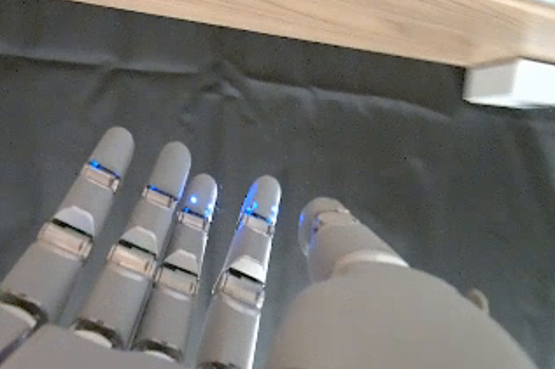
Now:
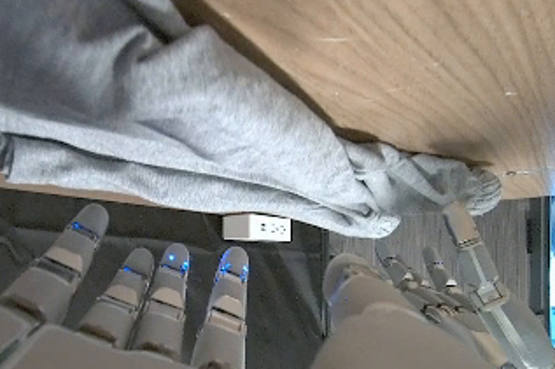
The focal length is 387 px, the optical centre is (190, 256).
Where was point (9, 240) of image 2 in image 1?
[241, 93]
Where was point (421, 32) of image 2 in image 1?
out of view
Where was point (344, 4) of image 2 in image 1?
out of view
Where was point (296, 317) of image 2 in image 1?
[542, 212]
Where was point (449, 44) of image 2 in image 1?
out of view
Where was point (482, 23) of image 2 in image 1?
out of view
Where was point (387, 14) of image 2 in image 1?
out of view
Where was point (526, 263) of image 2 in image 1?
out of view
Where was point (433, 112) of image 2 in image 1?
out of view
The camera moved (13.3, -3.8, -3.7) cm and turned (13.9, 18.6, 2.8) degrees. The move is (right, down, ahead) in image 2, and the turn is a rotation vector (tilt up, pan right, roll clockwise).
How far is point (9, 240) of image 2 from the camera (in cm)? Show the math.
Match in image 1: (241, 93)
Lens distortion: small, but non-square pixels can throw off triangulation
Depth ≈ 48.3 cm
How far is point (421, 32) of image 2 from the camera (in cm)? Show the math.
Match in image 1: out of view, so can't triangulate
Depth ≈ 15.8 cm
